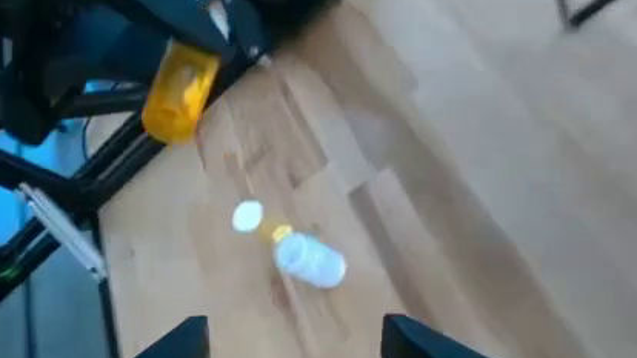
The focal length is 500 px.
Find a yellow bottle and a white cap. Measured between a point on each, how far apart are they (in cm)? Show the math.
Yellow bottle: at (190, 66), depth: about 21.2 cm
White cap: at (248, 215), depth: about 42.4 cm
Offset in the image plane: about 5.4 cm
Depth offset = 42.4 - 21.2 = 21.2 cm
Straight-line distance = sqrt(offset in the image plane^2 + depth offset^2) = sqrt(5.4^2 + 21.2^2) = 21.9 cm
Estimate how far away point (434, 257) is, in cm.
37.7
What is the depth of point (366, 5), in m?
0.49
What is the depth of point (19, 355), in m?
2.28
